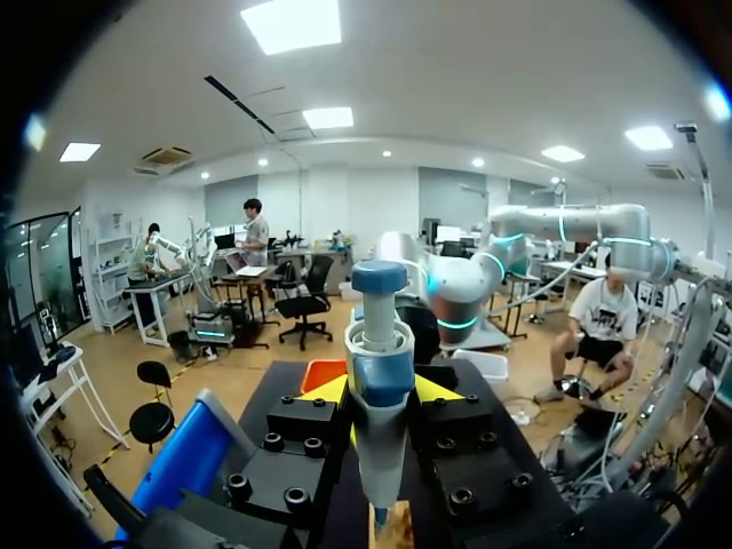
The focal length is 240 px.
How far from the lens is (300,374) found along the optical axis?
2.306 ft

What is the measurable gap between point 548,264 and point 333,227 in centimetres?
407.9

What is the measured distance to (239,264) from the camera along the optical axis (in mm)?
2374

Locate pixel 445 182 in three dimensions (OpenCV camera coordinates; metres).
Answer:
(1.571, -2.388, 5.101)

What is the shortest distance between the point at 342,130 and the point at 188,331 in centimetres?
342.4

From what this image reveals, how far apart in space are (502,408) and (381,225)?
4.953 m

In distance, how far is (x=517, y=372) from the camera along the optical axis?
182.9 centimetres

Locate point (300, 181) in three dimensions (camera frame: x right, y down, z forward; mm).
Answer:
(-1731, -2347, 4903)

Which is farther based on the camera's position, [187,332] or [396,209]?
[396,209]

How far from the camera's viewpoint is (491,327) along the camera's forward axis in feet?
8.263

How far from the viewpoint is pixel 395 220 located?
5.202 m

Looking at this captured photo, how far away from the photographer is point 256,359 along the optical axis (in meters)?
2.063

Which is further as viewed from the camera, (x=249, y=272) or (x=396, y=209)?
(x=396, y=209)

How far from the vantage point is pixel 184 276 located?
2311mm

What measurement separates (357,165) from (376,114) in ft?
7.759

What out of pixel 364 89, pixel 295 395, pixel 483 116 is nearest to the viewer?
pixel 295 395

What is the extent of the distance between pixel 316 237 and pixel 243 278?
3035 millimetres

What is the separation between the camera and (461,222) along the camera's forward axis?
534.6cm

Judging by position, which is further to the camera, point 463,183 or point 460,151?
point 463,183

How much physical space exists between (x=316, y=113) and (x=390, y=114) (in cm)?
93.8

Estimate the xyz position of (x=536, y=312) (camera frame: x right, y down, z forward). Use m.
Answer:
(2.441, 0.414, 3.131)

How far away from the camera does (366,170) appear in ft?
16.006

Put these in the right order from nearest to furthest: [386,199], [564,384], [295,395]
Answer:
[295,395]
[564,384]
[386,199]
